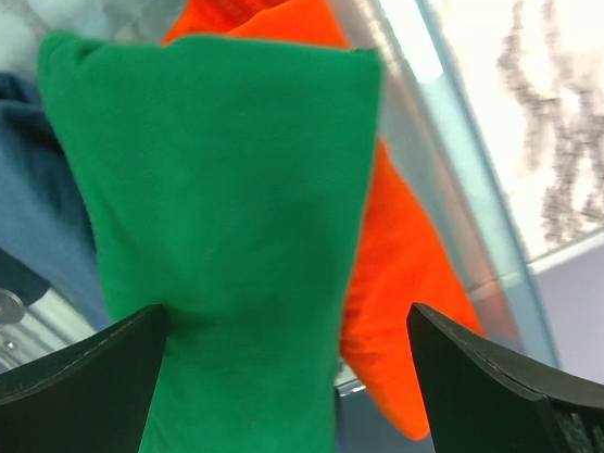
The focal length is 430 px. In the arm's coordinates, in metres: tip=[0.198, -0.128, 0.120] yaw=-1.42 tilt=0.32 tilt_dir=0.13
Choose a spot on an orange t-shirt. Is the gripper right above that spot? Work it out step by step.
Orange t-shirt: pixel (402, 269)
Where the gripper would land: (285, 310)
Offset right in the picture ≈ 0.054 m
Offset up in the picture ≈ -0.017 m (measured parallel to the ground, though from here the point appears above the landing spot)
Picture right, in the arm's axes = (cos(yaw), sin(yaw)) = (cos(-1.42), sin(-1.42)) = (0.150, -0.989)
Picture up, in the arm's axes = (-sin(yaw), cos(yaw)) = (0.989, 0.150)
Move = offset right × picture right + offset up × picture up = 0.054 × (0.150, -0.989) + (-0.017) × (0.989, 0.150) = (-0.009, -0.056) m
New position = tip + move = (0.198, -0.128) + (-0.009, -0.056) = (0.189, -0.184) m
Distance to move = √((-0.009)² + (-0.056)²) = 0.057 m
Lined up (within 0.02 m)? 0.057 ≥ 0.02, so no
